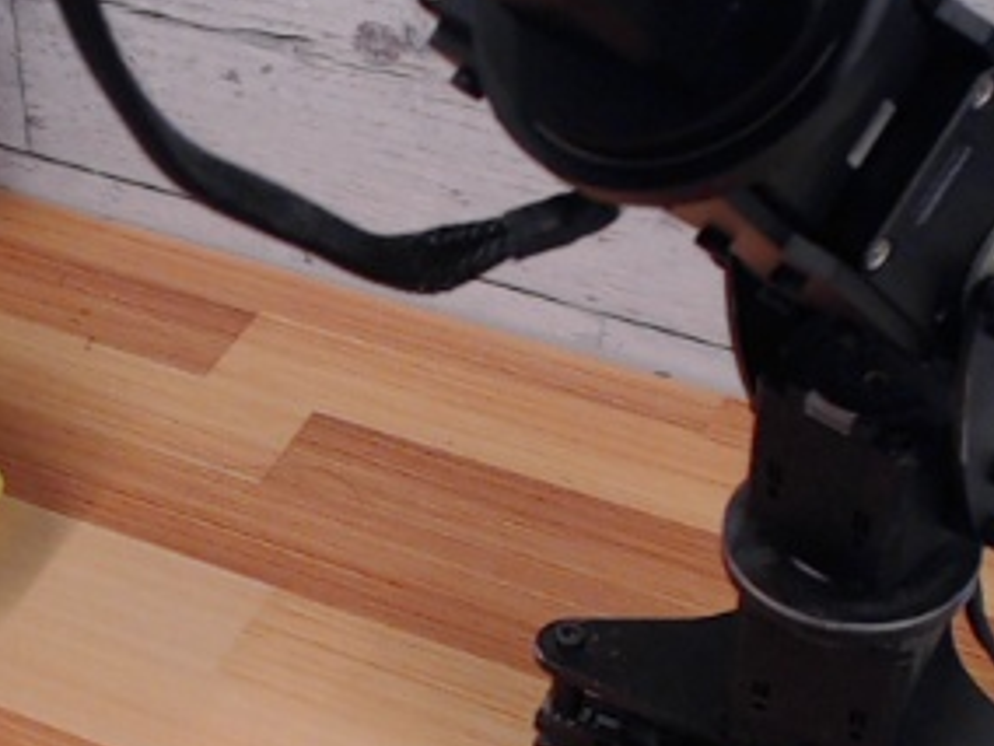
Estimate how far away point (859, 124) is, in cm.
24.7
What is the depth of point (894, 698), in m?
0.343
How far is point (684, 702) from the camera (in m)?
0.375
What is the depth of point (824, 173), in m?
0.248
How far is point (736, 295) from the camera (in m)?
0.313
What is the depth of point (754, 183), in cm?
22.4
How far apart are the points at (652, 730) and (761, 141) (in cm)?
18.1
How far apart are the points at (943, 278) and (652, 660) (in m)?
0.126
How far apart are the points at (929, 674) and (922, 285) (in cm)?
12.6
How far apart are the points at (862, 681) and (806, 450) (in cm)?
4.6
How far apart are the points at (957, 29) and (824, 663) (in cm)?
12.3
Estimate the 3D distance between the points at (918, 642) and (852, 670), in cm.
1.2
